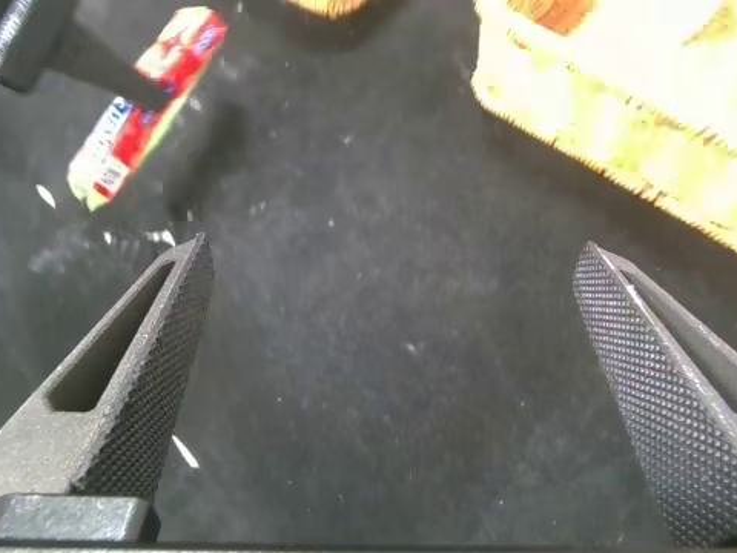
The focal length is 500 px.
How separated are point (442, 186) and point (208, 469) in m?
0.205

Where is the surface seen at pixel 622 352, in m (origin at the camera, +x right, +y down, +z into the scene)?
(0.056, 0.017, 0.110)

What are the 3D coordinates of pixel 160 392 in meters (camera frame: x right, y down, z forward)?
(-0.041, 0.023, 0.097)

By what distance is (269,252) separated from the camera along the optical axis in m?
0.302

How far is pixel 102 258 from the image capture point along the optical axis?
1.056 feet

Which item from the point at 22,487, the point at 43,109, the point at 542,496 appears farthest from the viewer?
the point at 43,109

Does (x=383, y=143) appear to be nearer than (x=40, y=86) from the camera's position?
Yes

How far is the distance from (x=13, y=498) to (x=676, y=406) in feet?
0.354

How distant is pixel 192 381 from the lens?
11.10 inches

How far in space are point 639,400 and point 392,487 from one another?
167 millimetres

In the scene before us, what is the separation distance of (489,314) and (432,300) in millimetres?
31

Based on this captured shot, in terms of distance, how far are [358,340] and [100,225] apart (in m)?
0.198

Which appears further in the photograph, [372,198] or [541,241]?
[372,198]

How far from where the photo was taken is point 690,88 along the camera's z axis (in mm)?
286

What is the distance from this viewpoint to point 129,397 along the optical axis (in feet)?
0.277

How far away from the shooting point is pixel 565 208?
27.7 centimetres

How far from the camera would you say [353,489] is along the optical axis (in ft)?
0.809

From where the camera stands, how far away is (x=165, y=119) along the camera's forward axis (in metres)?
0.282

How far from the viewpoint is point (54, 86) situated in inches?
15.20

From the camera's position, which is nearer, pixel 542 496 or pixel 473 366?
pixel 542 496

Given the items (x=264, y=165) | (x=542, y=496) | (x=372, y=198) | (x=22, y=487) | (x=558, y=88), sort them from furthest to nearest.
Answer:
(x=264, y=165), (x=372, y=198), (x=558, y=88), (x=542, y=496), (x=22, y=487)

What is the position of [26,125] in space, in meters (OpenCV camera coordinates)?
(-0.264, -0.117, 0.377)

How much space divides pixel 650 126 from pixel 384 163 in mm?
142
